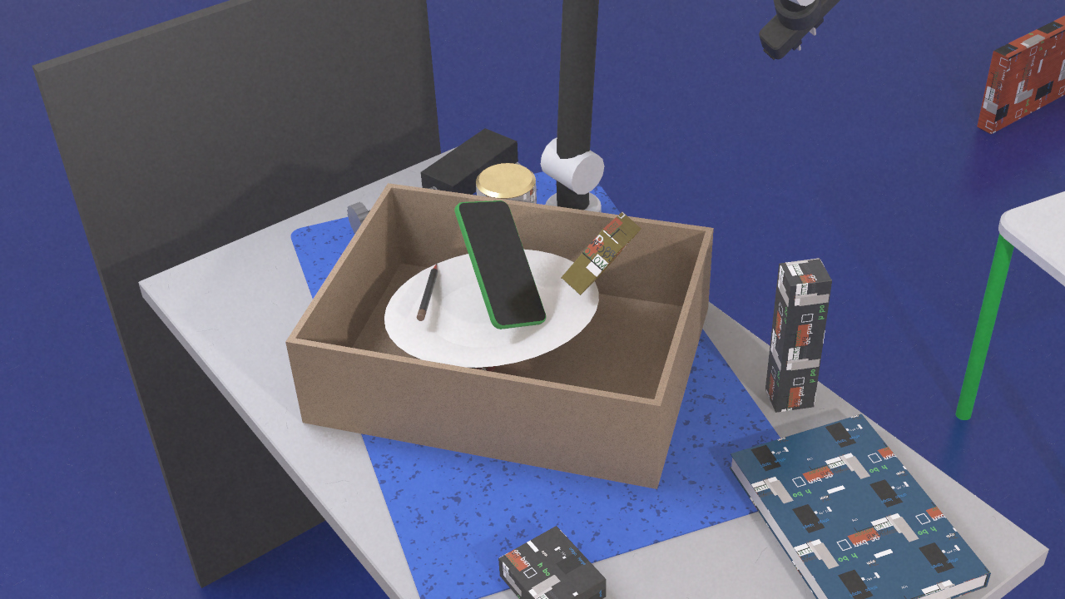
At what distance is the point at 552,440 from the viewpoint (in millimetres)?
1336

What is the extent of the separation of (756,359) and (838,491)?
23.1 centimetres

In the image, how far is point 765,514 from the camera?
51.11 inches

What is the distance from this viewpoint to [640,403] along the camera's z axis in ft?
4.153

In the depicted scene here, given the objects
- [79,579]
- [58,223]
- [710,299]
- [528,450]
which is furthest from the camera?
[58,223]

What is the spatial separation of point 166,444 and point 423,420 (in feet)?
2.541

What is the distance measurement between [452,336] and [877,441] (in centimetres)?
46.7

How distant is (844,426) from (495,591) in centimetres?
41.3

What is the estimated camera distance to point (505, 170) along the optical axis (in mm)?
1605

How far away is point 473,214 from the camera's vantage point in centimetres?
142.7

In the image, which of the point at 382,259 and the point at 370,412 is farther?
the point at 382,259

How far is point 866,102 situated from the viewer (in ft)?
10.949

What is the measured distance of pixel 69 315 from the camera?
9.138 feet

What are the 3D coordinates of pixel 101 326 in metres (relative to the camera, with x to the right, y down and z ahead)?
(-0.920, 0.058, 2.753)

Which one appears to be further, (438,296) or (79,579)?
(79,579)

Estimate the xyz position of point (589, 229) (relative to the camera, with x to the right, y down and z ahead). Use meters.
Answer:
(0.067, -0.083, 1.523)

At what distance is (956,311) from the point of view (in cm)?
269.2

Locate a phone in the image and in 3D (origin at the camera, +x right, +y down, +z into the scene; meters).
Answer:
(500, 264), at (-0.035, -0.039, 1.419)
